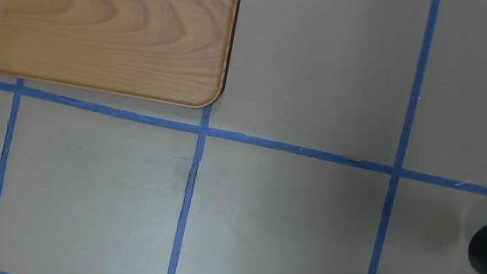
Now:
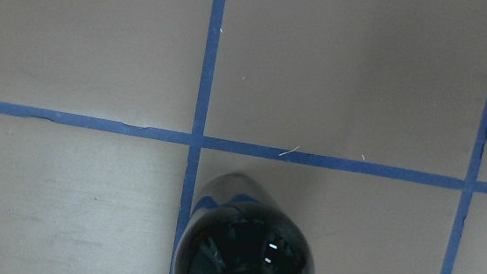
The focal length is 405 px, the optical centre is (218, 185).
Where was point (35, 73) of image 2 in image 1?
[288, 121]
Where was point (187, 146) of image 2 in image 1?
[389, 175]
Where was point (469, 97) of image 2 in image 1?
out of view
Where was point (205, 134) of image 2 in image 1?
[403, 167]
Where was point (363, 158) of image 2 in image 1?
out of view
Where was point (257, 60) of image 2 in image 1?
[442, 119]
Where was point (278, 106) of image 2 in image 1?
[456, 150]
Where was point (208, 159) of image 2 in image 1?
[404, 185]
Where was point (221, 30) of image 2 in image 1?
[418, 98]
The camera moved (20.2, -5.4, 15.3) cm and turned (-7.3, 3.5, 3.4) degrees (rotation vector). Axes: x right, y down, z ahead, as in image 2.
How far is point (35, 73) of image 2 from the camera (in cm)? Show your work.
Match in image 1: (288, 121)
Lens distortion: small
With the camera's turn undone = (288, 121) rotated by (7.3, -3.5, -3.4) degrees = (259, 64)
Shift in x = 259 - 35 = 224 px
Pixels from centre = 259 - 218 = 41 px
Depth = (focal length * move right - pixels from centre * move ahead) / shift = (405 * 20.2 - 41 * 15.3) / 224 = (8181 - 627.3) / 224 = 7553.7 / 224 = 33.7 cm
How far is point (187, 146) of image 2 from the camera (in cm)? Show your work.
Match in image 1: (389, 175)
Lens distortion: small
With the camera's turn undone = (389, 175) rotated by (7.3, -3.5, -3.4) degrees = (360, 114)
Shift in x = 360 - 187 = 173 px
Pixels from centre = 360 - 218 = 142 px
Depth = (focal length * move right - pixels from centre * move ahead) / shift = (405 * 20.2 - 142 * 15.3) / 173 = (8181 - 2172.6) / 173 = 6008.4 / 173 = 34.7 cm
